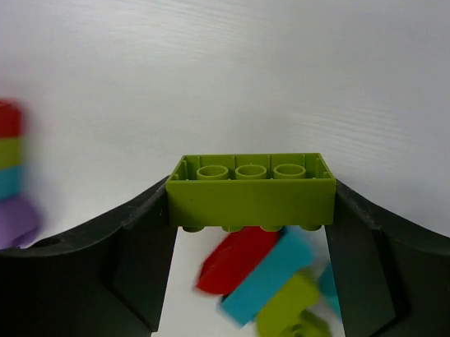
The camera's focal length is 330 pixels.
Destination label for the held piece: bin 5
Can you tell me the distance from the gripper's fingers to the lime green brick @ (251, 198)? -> That's about 0.027 m.
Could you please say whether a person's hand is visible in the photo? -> No, there isn't a hand in view.
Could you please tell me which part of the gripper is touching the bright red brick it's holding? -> The brick being held is actually lime green rather than red, and it's between the two black fingers.
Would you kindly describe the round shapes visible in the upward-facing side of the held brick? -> There is a row of three round, hollow tubes.
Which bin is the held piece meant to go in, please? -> It's meant to go in bin 5.
